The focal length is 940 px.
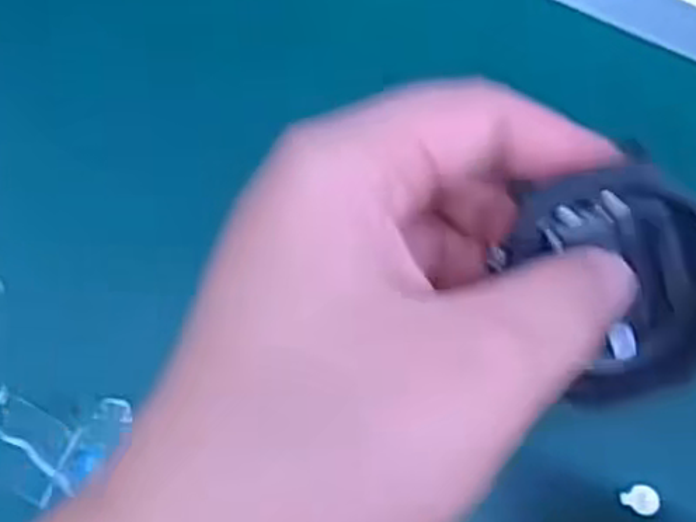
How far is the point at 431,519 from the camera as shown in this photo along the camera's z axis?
166 mm

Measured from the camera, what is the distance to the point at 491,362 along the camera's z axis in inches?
6.44

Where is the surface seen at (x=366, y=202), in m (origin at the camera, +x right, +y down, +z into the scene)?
(0.003, -0.011, 0.175)

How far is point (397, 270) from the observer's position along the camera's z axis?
0.571 ft

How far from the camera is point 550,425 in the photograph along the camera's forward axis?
0.858 ft

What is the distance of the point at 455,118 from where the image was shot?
19.3cm

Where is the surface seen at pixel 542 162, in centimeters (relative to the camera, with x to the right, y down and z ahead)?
(4.0, -2.1, 20.2)

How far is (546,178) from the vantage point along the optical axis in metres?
0.204

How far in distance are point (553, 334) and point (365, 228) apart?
0.038 meters

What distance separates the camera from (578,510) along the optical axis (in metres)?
0.257

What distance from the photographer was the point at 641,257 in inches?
8.26

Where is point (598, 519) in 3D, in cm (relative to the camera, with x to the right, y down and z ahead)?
(6.1, 6.4, 25.7)

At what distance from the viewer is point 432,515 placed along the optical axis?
0.543 feet

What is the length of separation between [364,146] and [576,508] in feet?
0.410
